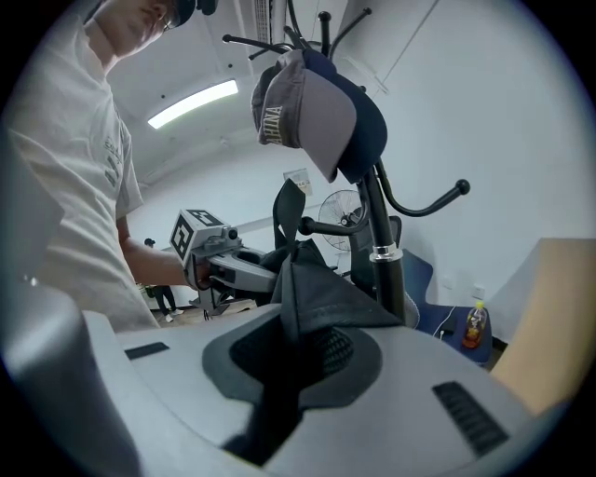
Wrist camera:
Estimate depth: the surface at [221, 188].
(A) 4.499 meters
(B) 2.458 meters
B
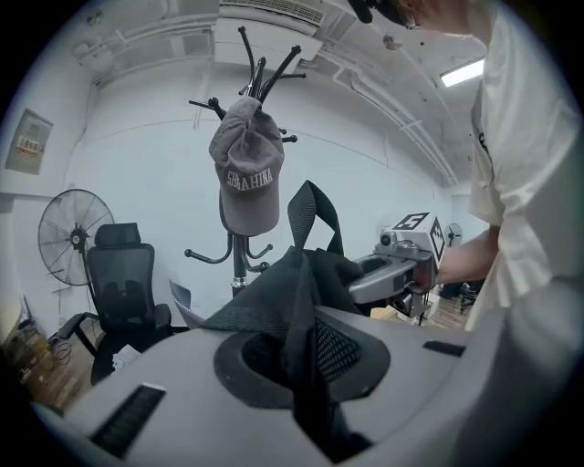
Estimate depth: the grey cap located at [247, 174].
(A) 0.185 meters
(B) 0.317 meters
A
